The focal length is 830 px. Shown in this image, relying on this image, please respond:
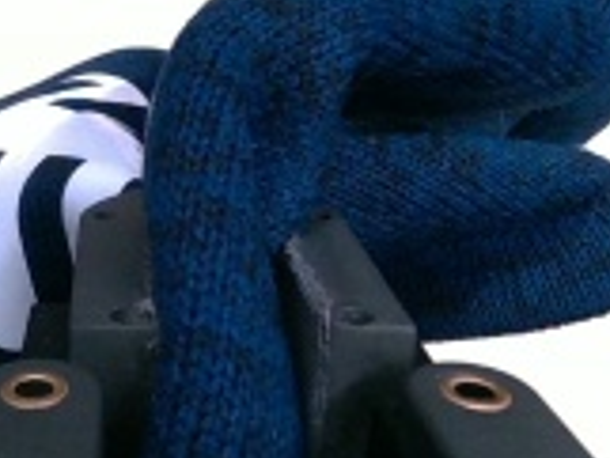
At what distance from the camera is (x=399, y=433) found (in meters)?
0.077

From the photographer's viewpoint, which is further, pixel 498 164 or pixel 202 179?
pixel 498 164

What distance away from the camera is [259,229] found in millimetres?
90

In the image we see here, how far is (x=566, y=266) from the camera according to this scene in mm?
127

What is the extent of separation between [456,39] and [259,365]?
4.8 centimetres

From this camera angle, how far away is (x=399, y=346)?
8.1 centimetres

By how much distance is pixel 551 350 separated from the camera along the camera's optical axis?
0.435 m

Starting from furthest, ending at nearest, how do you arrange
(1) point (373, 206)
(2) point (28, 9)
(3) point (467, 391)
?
(2) point (28, 9)
(1) point (373, 206)
(3) point (467, 391)

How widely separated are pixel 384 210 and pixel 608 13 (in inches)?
1.54

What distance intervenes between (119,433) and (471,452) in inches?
1.28

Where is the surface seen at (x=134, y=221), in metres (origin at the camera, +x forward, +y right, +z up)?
(0.100, -0.021, 0.001)

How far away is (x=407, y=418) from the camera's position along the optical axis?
2.96 inches

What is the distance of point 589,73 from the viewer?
11.9 centimetres

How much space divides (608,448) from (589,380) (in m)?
0.032

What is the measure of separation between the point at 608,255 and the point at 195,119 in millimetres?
67

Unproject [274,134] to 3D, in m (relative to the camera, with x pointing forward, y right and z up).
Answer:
(0.094, -0.004, 0.011)

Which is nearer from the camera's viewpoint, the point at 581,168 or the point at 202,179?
the point at 202,179

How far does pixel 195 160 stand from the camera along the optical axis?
8.8cm

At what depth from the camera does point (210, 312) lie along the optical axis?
81mm

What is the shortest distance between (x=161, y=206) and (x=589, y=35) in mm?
62

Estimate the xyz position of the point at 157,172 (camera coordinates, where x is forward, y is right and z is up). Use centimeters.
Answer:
(8.9, -1.6, 0.6)

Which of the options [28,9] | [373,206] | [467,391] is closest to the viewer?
[467,391]
